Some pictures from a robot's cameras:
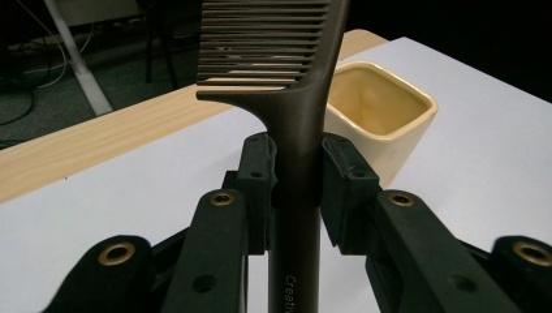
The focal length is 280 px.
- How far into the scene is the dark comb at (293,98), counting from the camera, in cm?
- 9.6 cm
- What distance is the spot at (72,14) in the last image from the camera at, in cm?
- 123.2 cm
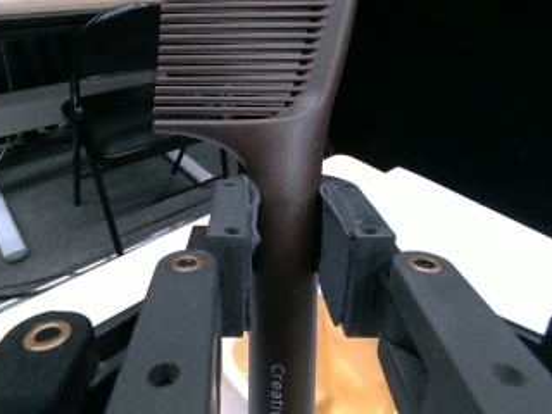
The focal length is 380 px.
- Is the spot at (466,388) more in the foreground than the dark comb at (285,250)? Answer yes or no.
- yes
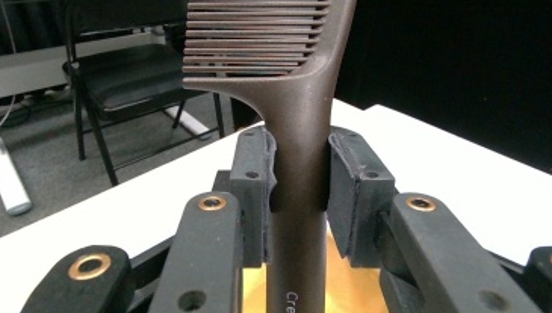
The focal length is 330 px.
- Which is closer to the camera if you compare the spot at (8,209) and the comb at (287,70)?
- the comb at (287,70)
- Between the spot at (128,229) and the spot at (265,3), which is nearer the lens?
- the spot at (265,3)
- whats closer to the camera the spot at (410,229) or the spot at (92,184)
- the spot at (410,229)
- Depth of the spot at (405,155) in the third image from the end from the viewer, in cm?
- 22.3 cm
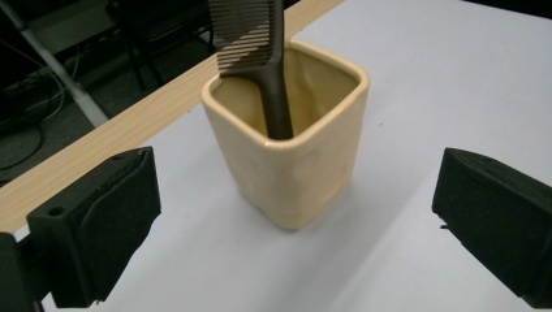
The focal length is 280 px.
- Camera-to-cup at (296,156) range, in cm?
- 14.4 cm
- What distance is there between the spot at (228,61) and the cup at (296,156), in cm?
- 8.2 cm
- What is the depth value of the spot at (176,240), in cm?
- 23.3 cm
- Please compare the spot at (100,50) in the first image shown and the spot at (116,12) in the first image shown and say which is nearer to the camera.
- the spot at (116,12) in the first image shown
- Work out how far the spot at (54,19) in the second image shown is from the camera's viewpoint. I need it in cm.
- 76.6 cm
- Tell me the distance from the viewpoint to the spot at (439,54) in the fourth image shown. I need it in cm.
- 34.5 cm
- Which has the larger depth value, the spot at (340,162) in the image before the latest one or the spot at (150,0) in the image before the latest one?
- the spot at (150,0) in the image before the latest one
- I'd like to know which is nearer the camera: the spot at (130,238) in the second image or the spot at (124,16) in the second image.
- the spot at (124,16) in the second image
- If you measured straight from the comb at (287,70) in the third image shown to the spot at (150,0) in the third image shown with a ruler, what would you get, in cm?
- 90.4 cm
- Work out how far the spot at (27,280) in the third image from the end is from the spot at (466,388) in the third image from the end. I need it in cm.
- 134.4 cm
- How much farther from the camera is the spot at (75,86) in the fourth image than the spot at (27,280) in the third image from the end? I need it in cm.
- 23.7 cm
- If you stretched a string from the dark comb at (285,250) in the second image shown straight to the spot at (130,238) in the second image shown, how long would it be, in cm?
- 128.2 cm
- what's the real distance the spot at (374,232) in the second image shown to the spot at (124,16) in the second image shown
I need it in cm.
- 87.7 cm
